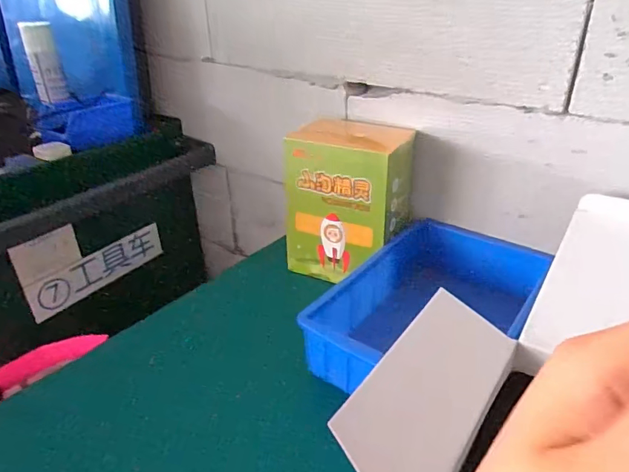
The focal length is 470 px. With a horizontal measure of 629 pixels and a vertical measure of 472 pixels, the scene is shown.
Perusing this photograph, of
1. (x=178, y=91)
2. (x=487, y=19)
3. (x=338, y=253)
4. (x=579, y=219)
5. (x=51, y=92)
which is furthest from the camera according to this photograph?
(x=178, y=91)

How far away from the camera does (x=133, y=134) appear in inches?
36.76

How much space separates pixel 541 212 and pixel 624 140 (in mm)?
124

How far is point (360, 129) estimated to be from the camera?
0.692 meters

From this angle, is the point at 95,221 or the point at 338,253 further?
the point at 95,221

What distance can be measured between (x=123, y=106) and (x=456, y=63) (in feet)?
2.080

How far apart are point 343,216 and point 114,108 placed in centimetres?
53.2

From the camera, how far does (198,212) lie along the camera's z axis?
106.2 cm

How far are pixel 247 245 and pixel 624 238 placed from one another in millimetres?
745

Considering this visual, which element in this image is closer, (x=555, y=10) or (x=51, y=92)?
(x=555, y=10)

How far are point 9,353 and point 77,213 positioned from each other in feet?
1.040

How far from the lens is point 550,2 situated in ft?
1.600

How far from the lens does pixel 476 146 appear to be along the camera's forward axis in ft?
1.974

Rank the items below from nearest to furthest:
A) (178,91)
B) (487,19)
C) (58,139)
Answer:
(487,19) < (58,139) < (178,91)

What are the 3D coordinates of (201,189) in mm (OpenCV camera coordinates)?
(-244, -102, 1027)

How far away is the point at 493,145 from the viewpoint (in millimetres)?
587

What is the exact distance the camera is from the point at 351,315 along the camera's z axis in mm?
564

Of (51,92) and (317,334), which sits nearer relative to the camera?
(317,334)

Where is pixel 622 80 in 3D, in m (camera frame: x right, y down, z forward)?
(0.323, -0.163, 0.472)

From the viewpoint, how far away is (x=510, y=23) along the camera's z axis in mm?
523

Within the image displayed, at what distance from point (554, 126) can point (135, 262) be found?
0.779m

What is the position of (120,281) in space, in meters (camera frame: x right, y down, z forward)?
(-0.378, 0.089, 0.939)

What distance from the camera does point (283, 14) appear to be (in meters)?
0.716
